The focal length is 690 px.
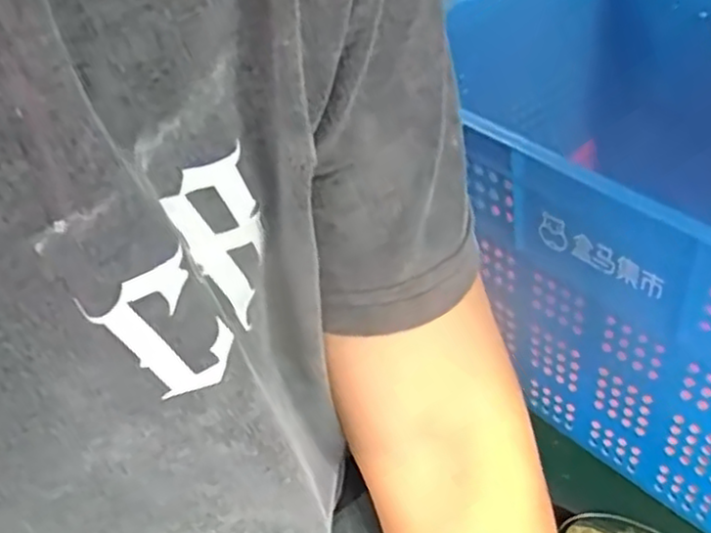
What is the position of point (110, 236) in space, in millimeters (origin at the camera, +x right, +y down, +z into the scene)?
(-58, -5, 197)

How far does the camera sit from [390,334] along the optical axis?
27.9 centimetres

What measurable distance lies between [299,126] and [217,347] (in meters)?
0.072

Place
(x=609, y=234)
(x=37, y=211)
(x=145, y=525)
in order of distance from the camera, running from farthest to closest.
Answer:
1. (x=609, y=234)
2. (x=145, y=525)
3. (x=37, y=211)

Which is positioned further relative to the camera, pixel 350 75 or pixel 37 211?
pixel 350 75

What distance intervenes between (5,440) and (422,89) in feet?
0.558

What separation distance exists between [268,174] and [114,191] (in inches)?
2.38

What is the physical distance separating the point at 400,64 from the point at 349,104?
0.88 inches

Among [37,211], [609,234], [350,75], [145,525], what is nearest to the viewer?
[37,211]

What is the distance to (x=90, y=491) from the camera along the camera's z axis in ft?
0.848

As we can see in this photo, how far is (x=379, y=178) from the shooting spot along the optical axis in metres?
0.251

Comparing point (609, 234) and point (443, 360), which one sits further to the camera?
point (609, 234)

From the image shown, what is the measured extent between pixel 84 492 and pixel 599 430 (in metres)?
0.454

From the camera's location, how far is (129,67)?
0.651 feet

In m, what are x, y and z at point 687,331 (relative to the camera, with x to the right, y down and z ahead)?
(0.227, 0.042, 0.437)

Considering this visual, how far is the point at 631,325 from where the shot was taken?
0.482 metres

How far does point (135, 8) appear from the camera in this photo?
194 mm

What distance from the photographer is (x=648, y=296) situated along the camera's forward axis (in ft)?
1.479

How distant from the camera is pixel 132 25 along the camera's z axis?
7.67 inches

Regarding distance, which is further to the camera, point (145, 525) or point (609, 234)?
point (609, 234)

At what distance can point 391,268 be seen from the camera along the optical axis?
26.4 cm

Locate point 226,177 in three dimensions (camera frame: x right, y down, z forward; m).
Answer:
(-0.036, -0.025, 0.234)
